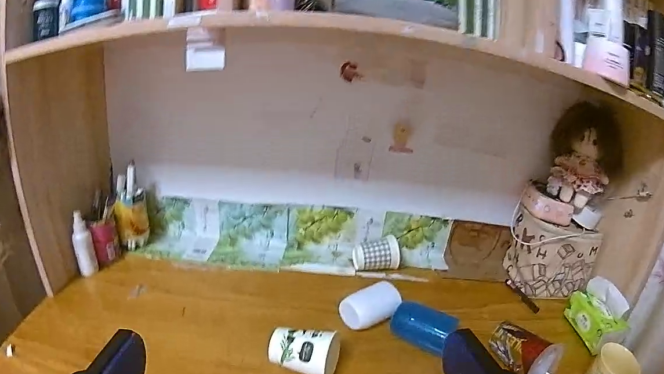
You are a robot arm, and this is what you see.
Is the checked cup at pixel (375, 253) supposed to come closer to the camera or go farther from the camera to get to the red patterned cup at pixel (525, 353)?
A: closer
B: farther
A
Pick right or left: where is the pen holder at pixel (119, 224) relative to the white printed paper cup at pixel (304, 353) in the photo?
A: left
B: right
A
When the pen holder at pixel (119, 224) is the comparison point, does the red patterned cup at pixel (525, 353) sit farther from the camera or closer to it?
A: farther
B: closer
B
